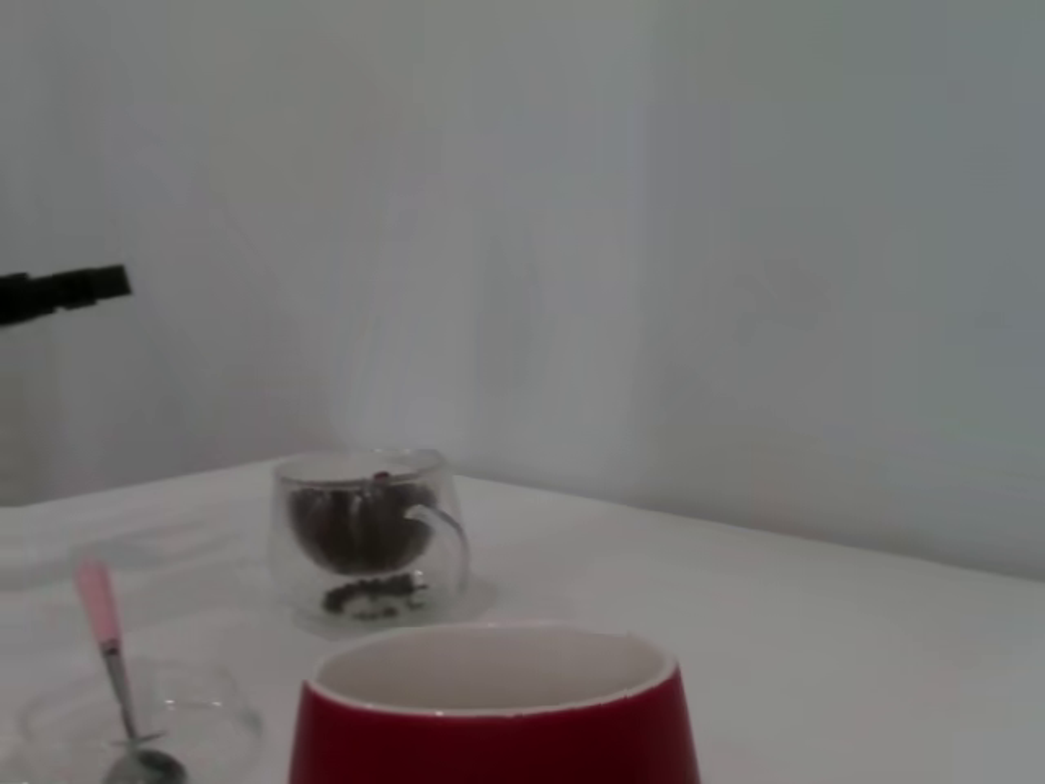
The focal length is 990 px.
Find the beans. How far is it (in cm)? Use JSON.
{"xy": [353, 523], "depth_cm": 46.9}
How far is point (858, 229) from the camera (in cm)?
56.0
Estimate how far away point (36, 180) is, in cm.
104.9
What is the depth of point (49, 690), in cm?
43.3
